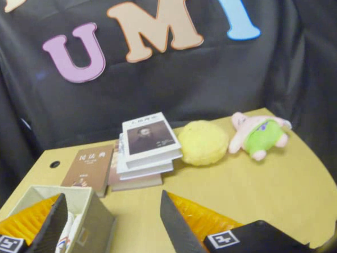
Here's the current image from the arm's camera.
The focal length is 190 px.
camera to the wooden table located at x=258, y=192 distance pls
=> ~18.0 inches.
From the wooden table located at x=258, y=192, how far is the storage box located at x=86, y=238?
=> ~17.7 inches.
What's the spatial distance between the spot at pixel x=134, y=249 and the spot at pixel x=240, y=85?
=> ~33.2 inches.
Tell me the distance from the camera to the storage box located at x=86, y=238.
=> ~10.9 inches.
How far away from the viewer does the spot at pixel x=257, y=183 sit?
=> ~19.1 inches.
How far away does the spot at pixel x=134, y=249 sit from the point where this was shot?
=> ~14.0 inches.
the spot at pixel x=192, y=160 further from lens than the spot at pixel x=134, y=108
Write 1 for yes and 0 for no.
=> 0
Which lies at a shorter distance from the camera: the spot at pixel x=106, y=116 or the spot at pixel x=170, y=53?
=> The spot at pixel x=170, y=53.
